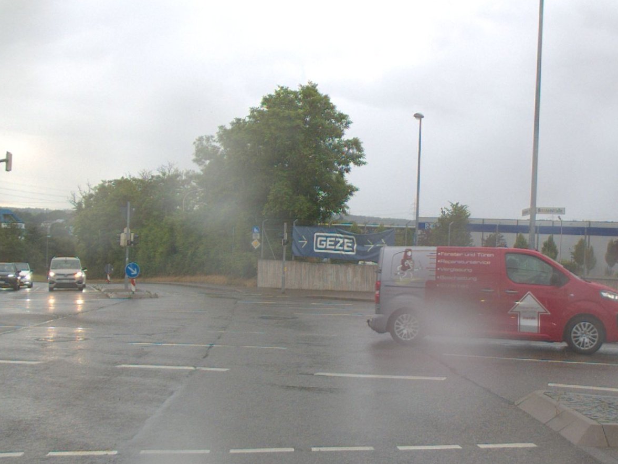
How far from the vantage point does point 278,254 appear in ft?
161

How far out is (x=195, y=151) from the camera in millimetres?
58285

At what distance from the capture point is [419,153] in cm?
3926

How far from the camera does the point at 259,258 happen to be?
162ft

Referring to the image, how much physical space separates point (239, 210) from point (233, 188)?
6.91 metres

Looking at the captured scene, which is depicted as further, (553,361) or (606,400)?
(553,361)

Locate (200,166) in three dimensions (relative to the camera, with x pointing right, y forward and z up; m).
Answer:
(-8.55, 67.54, 4.94)

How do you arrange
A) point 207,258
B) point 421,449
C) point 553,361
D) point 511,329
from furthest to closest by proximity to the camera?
point 207,258
point 511,329
point 553,361
point 421,449

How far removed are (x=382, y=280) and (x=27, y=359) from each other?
6517 mm

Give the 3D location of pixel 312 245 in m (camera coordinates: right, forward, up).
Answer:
(0.19, 44.46, -0.65)

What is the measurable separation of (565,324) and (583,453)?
354 inches

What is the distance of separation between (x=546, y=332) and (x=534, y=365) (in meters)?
2.87

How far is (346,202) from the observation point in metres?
49.7

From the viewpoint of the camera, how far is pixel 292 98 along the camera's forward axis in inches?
1940

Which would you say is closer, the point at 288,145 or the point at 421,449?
the point at 421,449

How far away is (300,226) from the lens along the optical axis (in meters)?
45.2

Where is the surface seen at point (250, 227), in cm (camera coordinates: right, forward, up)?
(-369, 5346, 29)

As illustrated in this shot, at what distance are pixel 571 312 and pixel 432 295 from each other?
2.54 m

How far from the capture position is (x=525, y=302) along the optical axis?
1551 centimetres

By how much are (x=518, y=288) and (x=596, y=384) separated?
4.76 metres

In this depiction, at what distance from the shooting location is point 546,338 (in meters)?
15.3

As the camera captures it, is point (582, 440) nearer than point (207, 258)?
Yes

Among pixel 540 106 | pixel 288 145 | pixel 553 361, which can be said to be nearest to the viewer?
pixel 553 361
